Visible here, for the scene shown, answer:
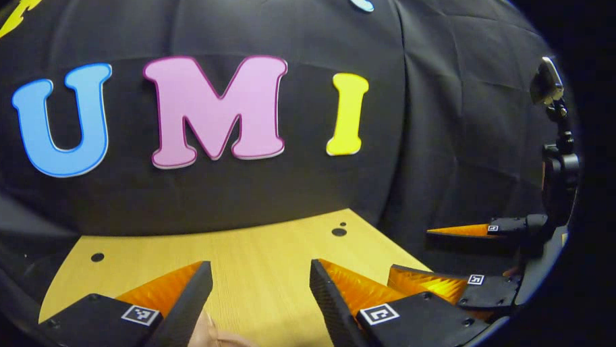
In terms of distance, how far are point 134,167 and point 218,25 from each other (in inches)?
18.78

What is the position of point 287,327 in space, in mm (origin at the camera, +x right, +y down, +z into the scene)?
(-22, 404, 385)

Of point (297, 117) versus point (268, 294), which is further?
point (297, 117)

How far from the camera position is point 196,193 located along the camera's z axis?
0.568m

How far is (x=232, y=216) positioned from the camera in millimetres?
665

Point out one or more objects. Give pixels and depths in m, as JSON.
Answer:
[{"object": "wooden table", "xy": [268, 256], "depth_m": 0.634}]

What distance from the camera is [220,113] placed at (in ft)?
1.609

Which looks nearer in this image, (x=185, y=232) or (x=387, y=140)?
(x=185, y=232)

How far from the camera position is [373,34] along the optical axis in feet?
2.018

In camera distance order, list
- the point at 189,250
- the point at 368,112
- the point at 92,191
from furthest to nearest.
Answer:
the point at 368,112, the point at 189,250, the point at 92,191

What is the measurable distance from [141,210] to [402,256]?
0.851 metres

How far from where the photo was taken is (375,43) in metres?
0.635

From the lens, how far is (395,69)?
28.36 inches

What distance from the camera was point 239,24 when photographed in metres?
0.412

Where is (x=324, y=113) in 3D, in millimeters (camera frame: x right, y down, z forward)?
(54, -205, 648)

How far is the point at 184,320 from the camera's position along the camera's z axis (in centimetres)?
6.8

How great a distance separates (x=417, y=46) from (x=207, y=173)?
1031 mm

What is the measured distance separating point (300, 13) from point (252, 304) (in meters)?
0.910
